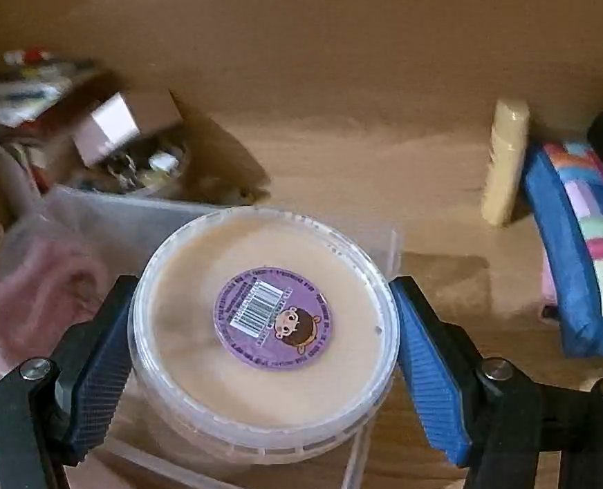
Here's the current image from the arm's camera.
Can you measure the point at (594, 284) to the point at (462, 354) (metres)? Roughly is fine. 0.17 m
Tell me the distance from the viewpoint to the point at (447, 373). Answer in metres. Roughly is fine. 0.08 m
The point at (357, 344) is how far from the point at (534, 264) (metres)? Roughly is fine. 0.25 m
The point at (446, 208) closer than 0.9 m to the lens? yes
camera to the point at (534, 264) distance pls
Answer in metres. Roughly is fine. 0.29 m
